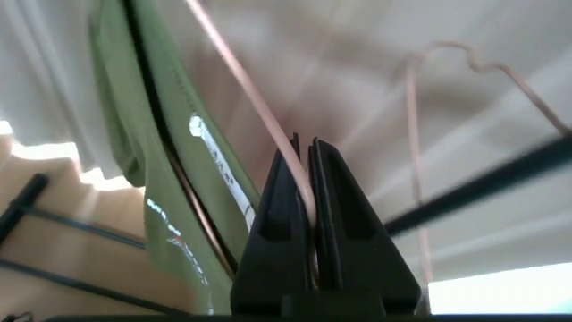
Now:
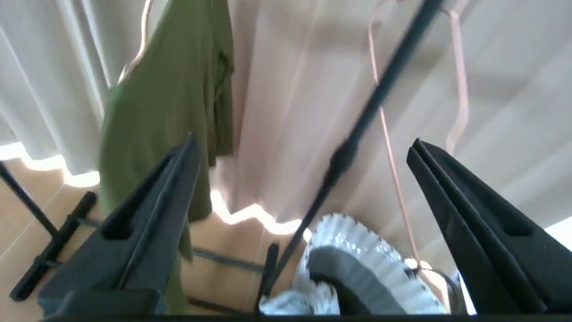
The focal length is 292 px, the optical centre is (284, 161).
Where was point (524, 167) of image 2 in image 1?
[529, 219]
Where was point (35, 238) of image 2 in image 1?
out of view
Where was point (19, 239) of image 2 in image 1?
out of view
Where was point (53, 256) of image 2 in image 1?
out of view
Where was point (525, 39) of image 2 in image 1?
out of view
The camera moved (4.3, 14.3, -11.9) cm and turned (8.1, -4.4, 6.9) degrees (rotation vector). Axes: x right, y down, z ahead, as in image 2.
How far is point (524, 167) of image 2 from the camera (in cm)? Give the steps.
Same point in image 1: (529, 219)
Lens distortion: small
With the camera's turn undone = (529, 219) rotated by (-8.1, 4.4, -6.9) degrees = (588, 234)
Disparity in y = 234 − 167 = 67 px
Pixels from centre = 234 − 161 = 73 px
Depth = (focal length × move down − pixels from centre × move ahead) / disparity = (292 × 14.3 − 73 × (-11.9)) / 67 = (4175.6 − (-868.7)) / 67 = 5044.3 / 67 = 75.3 cm
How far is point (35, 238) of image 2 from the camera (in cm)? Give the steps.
Same point in image 1: out of view, so can't triangulate
Estimated depth ≈ 90.9 cm
